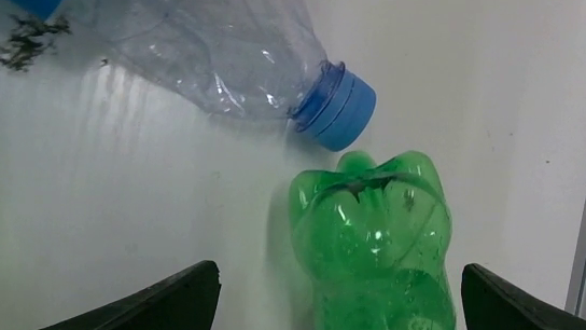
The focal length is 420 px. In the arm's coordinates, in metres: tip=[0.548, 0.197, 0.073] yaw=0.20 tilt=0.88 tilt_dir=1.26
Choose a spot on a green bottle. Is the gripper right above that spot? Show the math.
Green bottle: at (377, 318)
Spot straight below the gripper: (337, 272)
Offset right in the picture ≈ 0.013 m
Offset up in the picture ≈ -0.018 m
Picture right, in the arm's axes = (cos(yaw), sin(yaw)) = (cos(0.20), sin(0.20)) = (0.980, 0.199)
Picture up, in the arm's axes = (-sin(yaw), cos(yaw)) = (-0.199, 0.980)
Move = offset right × picture right + offset up × picture up = 0.013 × (0.980, 0.199) + (-0.018) × (-0.199, 0.980) = (0.016, -0.015) m
Target = tip + move = (0.548, 0.197) + (0.016, -0.015) = (0.564, 0.182) m
Length of the move = √(0.016² + (-0.015)²) = 0.022 m
Lined up (within 0.02 m)? 0.022 ≥ 0.02, so no
